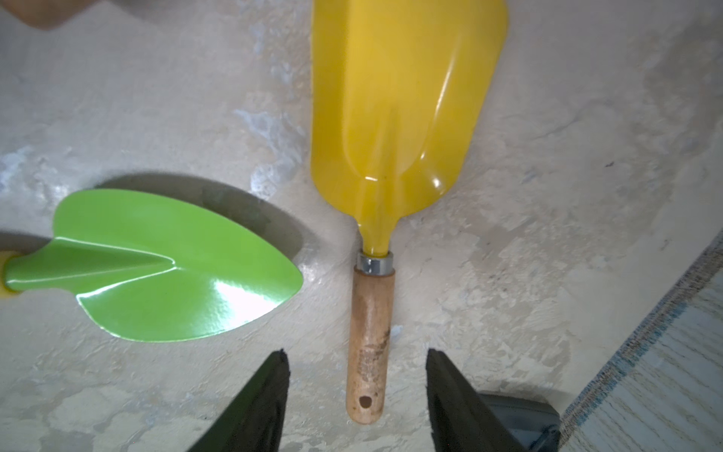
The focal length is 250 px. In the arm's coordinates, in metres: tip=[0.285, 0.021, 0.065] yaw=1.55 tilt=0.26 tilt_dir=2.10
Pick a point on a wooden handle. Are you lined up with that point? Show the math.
Wooden handle: pixel (371, 332)
Where the gripper would land: (336, 286)
Offset right in the picture ≈ 0.014 m
Offset up in the picture ≈ -0.012 m
Picture right, in the arm's axes = (cos(yaw), sin(yaw)) = (cos(1.55), sin(1.55)) = (0.021, 1.000)
Picture up, in the arm's axes = (-sin(yaw), cos(yaw)) = (-1.000, 0.021)
Move = offset right * picture right + offset up * picture up = 0.014 * (0.021, 1.000) + (-0.012) * (-1.000, 0.021) = (0.012, 0.014) m
Target = tip + move = (0.285, 0.021) + (0.012, 0.014) = (0.297, 0.035) m
Distance to move = sqrt(0.012^2 + 0.014^2) = 0.018 m
Lined up (within 0.02 m)? 0.018 < 0.02, so yes
